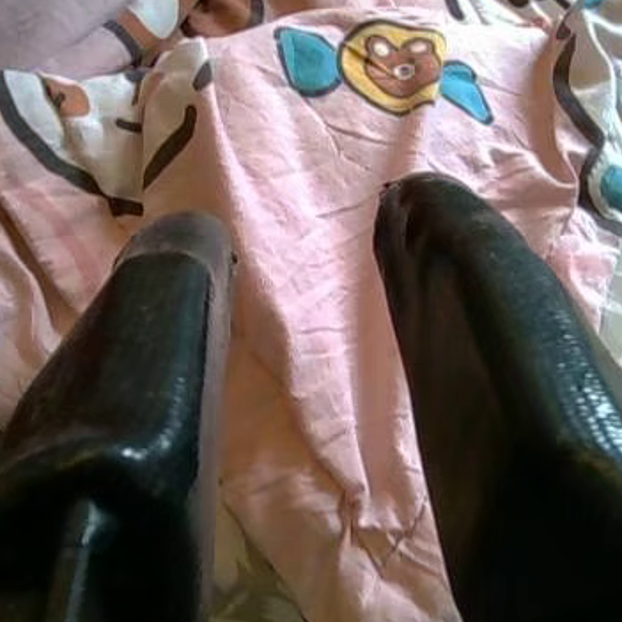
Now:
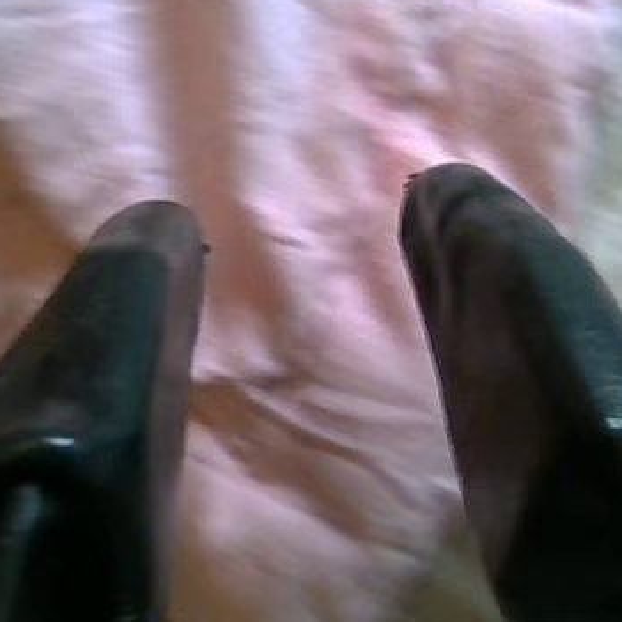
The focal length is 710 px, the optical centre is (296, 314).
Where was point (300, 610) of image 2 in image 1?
out of view
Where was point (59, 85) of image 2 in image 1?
[322, 387]
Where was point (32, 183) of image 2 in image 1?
[306, 428]
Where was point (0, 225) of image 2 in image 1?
[287, 444]
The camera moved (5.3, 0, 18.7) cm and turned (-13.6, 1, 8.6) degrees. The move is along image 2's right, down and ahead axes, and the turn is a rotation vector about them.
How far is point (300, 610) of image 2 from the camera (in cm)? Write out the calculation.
Same point in image 1: out of view, so can't triangulate
Depth by eye ≈ 14.0 cm
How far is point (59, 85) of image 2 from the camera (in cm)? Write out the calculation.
Same point in image 1: (322, 387)
Lens distortion: small
With the camera's turn undone = (322, 387) rotated by (13.6, -1, -8.6) degrees = (308, 214)
Disparity in x = 308 - 59 = 249 px
Pixels from centre = 308 - 296 = 12 px
Depth = (focal length × move right - pixels from centre × move ahead) / disparity = (710 × 5.3 - 12 × 18.7) / 249 = (3763 - 224.4) / 249 = 3538.6 / 249 = 14.2 cm
